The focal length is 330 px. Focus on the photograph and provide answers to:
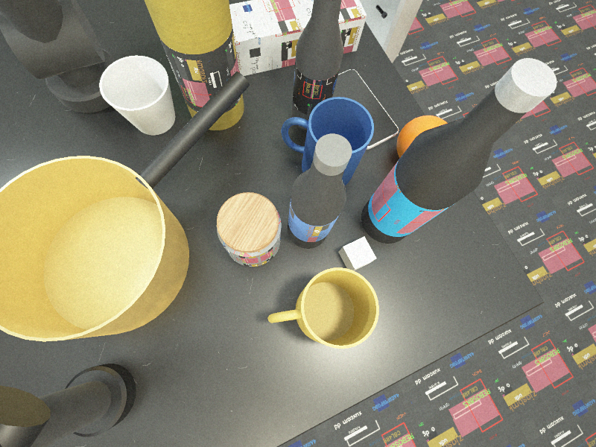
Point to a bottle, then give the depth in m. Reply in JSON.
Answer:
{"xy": [452, 156], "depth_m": 0.281}

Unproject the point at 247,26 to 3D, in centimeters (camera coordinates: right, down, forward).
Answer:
(-7.6, -30.0, 50.0)

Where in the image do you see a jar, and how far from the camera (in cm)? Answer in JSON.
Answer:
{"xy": [249, 229], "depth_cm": 38.3}

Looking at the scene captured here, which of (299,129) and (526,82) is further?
(299,129)

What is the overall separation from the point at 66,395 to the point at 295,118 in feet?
1.277

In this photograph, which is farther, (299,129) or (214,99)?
(299,129)

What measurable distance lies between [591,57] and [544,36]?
23.5 centimetres

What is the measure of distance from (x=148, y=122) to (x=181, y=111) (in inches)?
2.88

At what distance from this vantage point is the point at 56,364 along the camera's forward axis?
414 mm

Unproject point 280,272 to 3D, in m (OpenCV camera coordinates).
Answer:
(-0.025, 0.069, 0.466)

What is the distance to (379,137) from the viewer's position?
0.532 meters

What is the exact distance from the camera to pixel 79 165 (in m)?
0.388

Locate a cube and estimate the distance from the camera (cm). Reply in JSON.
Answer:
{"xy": [357, 254], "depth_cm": 44.6}

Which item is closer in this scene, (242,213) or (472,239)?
(242,213)

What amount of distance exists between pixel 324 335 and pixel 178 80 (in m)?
0.394

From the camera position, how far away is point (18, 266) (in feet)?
1.316

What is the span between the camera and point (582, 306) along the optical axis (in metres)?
1.182

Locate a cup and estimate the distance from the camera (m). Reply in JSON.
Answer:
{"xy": [138, 91], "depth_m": 0.506}

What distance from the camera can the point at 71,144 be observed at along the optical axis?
0.503m

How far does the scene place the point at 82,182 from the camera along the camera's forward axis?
16.67 inches

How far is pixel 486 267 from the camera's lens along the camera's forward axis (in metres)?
0.487
